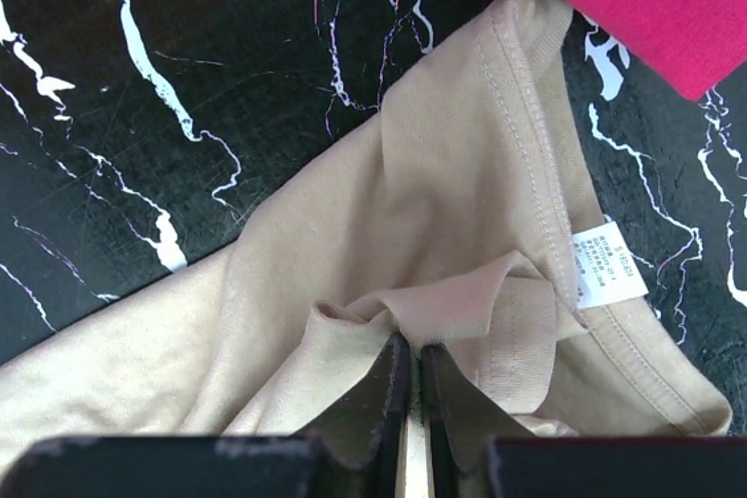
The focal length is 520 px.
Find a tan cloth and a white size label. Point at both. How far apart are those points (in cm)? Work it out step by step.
Tan cloth: at (432, 223), depth ≈ 18.0 cm
White size label: at (608, 274), depth ≈ 18.7 cm
Gap across the image ≈ 6.6 cm
Depth gap = 18.7 - 18.0 = 0.7 cm
Total distance = √(gap across the image² + depth gap²) = √(6.6² + 0.7²) = 6.6 cm
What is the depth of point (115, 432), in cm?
22.9
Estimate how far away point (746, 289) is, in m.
0.203
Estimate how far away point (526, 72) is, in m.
0.153
